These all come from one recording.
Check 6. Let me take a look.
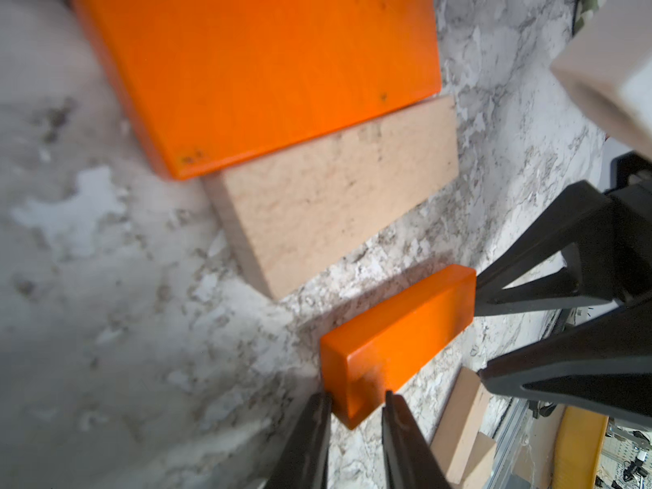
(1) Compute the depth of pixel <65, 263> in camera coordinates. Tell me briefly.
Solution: That's 54 mm.
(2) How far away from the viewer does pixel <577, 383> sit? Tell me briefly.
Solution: Close to 101 mm.
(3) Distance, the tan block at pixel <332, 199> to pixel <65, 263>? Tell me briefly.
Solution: approx 53 mm
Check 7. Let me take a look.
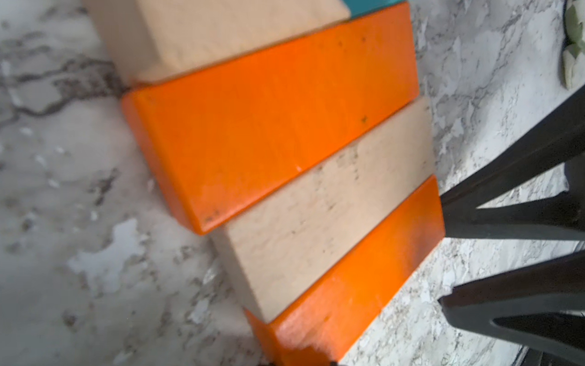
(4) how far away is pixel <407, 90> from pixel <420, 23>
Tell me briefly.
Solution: It's about 55 mm.
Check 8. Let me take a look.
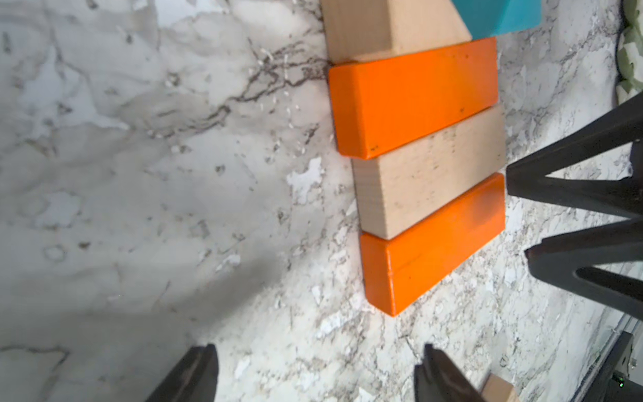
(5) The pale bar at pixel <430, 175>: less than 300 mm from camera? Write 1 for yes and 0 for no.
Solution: 1
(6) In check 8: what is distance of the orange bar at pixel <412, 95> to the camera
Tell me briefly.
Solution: I'd say 116 mm.
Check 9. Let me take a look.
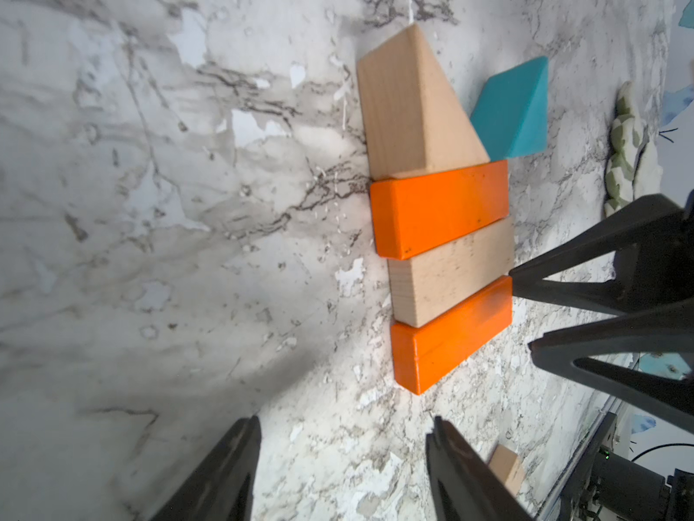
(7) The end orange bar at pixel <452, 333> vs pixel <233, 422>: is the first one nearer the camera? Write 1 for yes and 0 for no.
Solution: 0
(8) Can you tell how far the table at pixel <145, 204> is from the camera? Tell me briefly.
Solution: Roughly 74 mm.
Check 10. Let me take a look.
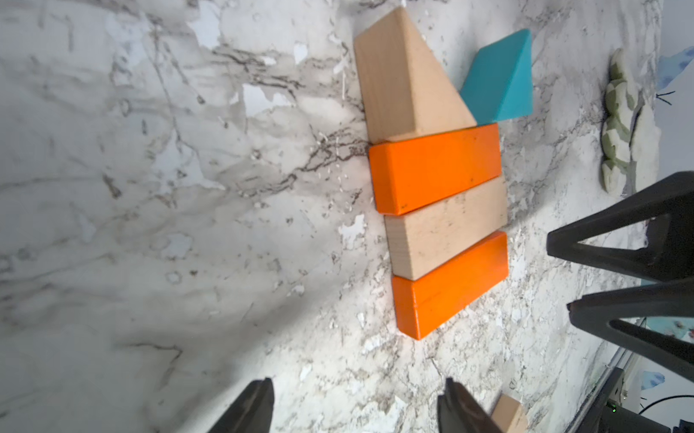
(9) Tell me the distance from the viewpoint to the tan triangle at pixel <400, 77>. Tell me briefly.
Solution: It's about 107 mm away.
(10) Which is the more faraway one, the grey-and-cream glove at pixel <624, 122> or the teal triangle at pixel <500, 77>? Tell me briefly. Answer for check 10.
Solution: The grey-and-cream glove is more distant.
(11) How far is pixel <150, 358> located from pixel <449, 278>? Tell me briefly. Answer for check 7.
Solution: Roughly 168 mm.
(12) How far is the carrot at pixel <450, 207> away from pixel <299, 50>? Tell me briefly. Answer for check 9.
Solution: Roughly 79 mm.
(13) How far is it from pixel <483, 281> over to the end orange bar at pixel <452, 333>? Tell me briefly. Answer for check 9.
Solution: 32 mm
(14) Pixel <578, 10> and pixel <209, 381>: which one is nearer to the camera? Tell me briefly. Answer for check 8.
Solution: Pixel <209, 381>, I think.
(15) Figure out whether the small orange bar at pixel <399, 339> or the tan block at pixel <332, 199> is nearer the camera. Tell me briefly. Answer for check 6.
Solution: The tan block is the nearer one.
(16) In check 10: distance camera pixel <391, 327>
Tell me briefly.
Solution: It's about 143 mm away.
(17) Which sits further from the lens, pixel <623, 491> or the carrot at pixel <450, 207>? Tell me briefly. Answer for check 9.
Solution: Pixel <623, 491> is the farther one.
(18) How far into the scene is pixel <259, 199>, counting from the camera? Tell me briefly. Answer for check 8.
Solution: The camera is 107 mm from pixel <259, 199>.
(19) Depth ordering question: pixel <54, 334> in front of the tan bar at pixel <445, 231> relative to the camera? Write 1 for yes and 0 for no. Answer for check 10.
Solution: 1
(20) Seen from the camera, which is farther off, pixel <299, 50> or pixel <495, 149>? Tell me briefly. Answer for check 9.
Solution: Pixel <495, 149>, I'd say.
